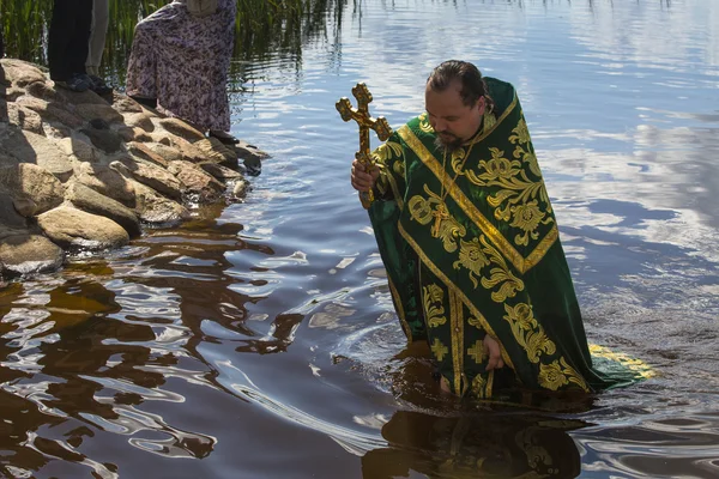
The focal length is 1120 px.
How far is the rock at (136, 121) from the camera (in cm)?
887.5
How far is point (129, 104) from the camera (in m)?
9.008
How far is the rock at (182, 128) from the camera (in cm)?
925.0
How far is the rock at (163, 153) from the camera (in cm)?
868.0
